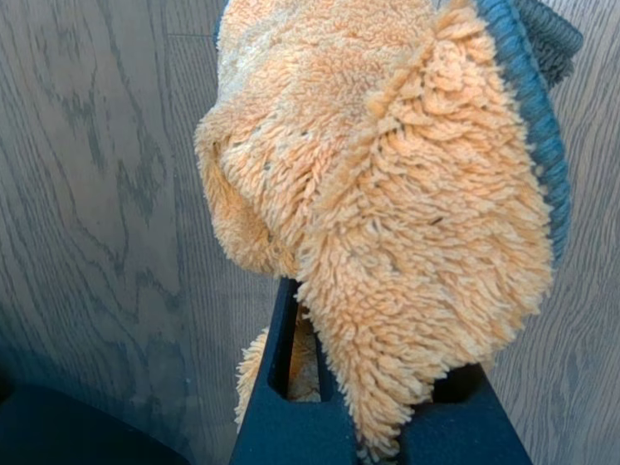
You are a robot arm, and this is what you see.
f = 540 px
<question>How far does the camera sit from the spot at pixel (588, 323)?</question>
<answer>about 473 mm</answer>
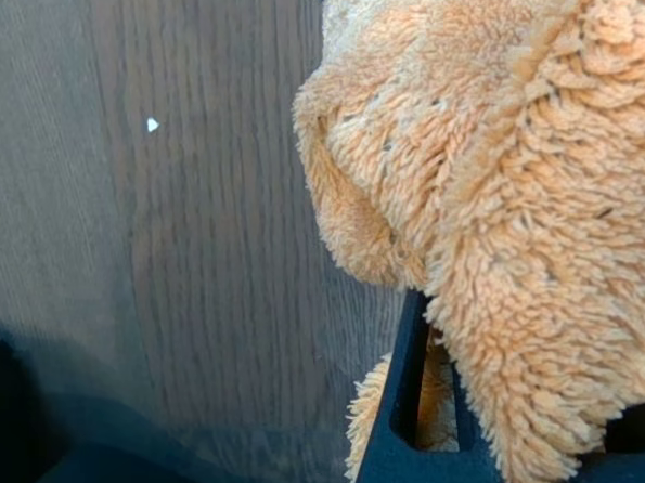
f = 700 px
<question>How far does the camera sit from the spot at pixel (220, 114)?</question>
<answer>about 429 mm</answer>
